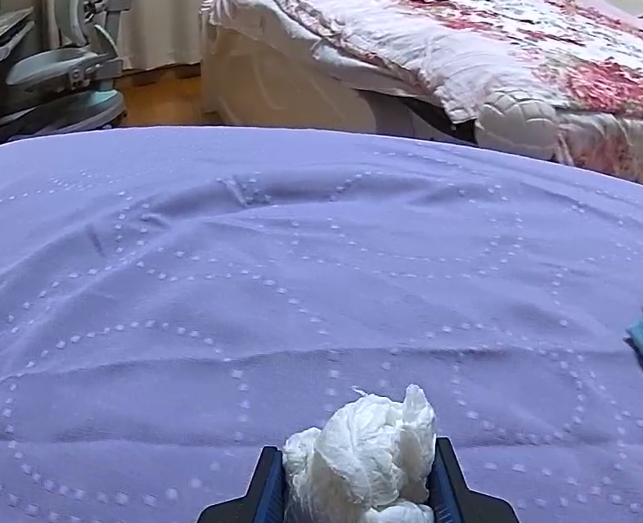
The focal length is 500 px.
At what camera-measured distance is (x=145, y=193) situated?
0.958 ft

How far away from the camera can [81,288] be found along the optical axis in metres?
0.223

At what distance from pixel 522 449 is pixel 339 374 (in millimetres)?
75

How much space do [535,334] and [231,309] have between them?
13.8 cm

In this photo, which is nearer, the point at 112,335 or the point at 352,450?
the point at 352,450

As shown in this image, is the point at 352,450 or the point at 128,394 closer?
the point at 352,450

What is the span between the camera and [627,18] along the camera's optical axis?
1.724 m

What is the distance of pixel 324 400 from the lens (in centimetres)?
17.9

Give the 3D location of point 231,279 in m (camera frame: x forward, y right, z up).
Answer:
(0.235, -0.042, -0.008)

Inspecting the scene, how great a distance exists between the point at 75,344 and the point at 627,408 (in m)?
0.239

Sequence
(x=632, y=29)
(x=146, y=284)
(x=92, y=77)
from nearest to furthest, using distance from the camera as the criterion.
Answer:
(x=146, y=284) < (x=632, y=29) < (x=92, y=77)

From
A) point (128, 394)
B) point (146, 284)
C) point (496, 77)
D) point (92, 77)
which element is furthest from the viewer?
point (92, 77)

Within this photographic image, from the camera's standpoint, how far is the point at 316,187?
304mm

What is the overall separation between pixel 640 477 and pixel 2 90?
263.7 cm

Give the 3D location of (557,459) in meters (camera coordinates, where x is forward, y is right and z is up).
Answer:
(0.159, 0.087, -0.071)

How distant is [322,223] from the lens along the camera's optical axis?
27.7 cm

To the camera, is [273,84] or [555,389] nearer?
[555,389]

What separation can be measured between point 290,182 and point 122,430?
0.604 feet

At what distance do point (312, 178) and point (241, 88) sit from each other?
4.875 ft

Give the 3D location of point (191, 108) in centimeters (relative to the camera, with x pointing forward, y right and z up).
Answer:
(227.7, -62.3, 74.3)

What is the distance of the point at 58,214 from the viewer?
0.282 metres

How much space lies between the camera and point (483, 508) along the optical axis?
0.257ft

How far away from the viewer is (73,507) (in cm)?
13.7
